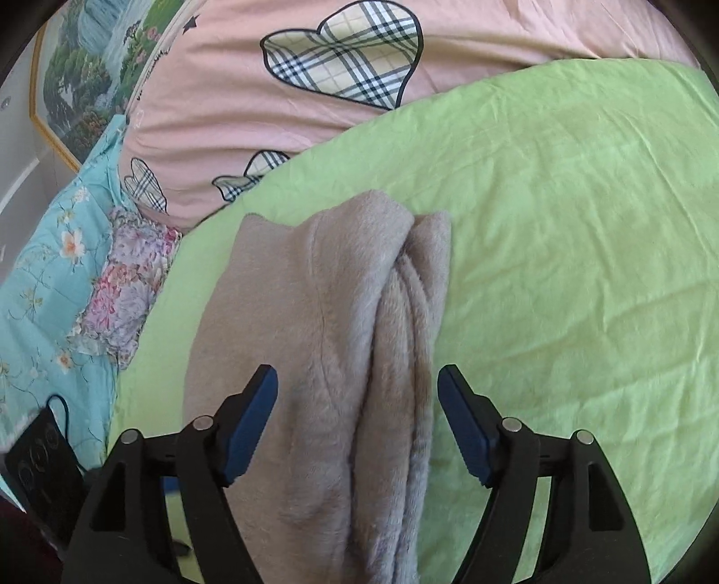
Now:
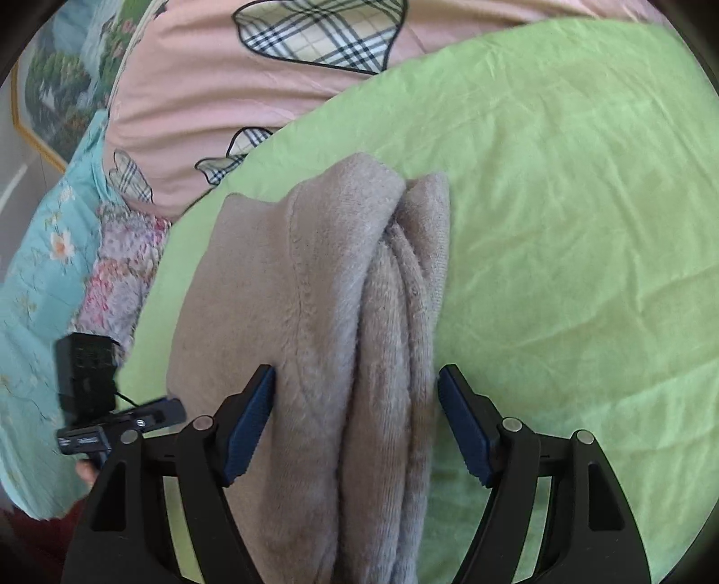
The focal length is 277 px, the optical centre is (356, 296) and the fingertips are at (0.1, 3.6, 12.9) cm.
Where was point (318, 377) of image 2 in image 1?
[339, 377]
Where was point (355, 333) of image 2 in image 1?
[370, 342]
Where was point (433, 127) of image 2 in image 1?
[440, 167]
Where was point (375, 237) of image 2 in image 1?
[388, 265]
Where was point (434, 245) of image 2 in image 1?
[436, 274]
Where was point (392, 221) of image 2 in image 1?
[402, 252]
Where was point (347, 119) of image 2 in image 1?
[361, 153]
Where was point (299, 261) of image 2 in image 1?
[321, 283]
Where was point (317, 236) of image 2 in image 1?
[339, 264]
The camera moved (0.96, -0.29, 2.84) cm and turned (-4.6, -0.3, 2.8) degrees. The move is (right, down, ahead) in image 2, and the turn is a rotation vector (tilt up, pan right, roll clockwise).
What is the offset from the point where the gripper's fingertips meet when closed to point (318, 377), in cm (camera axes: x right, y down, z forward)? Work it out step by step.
Match in image 1: (339, 377)
Lens distortion: small
Corrected for the turn = (339, 377) rotated by (4.6, 0.3, -2.8) degrees = (344, 354)
Disparity in x = 344 - 318 = 26 px
Pixels from centre = 344 - 356 = -12 px
Depth = (focal length * move right - pixels from centre * move ahead) / disparity = (277 * 0.96 - (-12) * 2.84) / 26 = (265.92 - (-34.08)) / 26 = 300 / 26 = 11.5 cm
Right of the camera: about -1.7 cm
Down from the camera: about 3.5 cm
From the fingertips = (right, down, depth) - fingertips = (-1.7, 3.5, 11.5) - (0.1, 3.6, 12.9) = (-1.8, -0.1, -1.4) cm
Would the fingertips close on that exact spot? yes
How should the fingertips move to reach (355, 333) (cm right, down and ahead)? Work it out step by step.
Match in image 1: (370, 342)
Lens distortion: small
Corrected for the turn = (370, 342) rotated by (4.6, 0.3, -2.8) degrees = (373, 319)
Disparity in x = 373 - 355 = 18 px
Pixels from centre = 373 - 356 = 17 px
Depth = (focal length * move right - pixels from centre * move ahead) / disparity = (277 * 0.96 - 17 * 2.84) / 18 = (265.92 - 48.28) / 18 = 217.64 / 18 = 12.1 cm
Right of the camera = (x - centre x) * depth / focal length = (355 - 356) * 12.1 / 277 = 0.0 cm
Down from the camera = (y - centre y) * depth / focal length = (333 - 296) * 12.1 / 277 = 1.6 cm
From the fingertips = (right, down, depth) - fingertips = (0.0, 1.6, 12.1) - (0.1, 3.6, 12.9) = (-0.1, -2.0, -0.8) cm
Would the fingertips close on that exact spot? no
